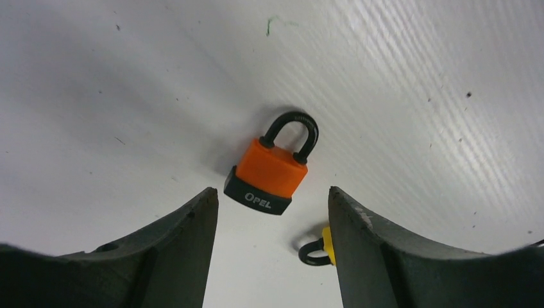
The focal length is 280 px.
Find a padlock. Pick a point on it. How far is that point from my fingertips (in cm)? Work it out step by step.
Where the fingertips would meet: pixel (273, 189), depth ≈ 14.9 cm
Padlock: pixel (263, 181), depth ≈ 18.2 cm
Forward = object depth - fingertip depth = 18.2 - 14.9 = 3.3 cm
Right of the fingertips ≈ -0.7 cm
Down from the fingertips ≈ -0.1 cm
Distance = √(forward² + right² + down²) = √(3.3² + (-0.7)² + (-0.1)²) = 3.4 cm
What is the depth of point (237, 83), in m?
0.17
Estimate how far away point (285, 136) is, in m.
0.19
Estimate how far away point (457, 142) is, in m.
0.19
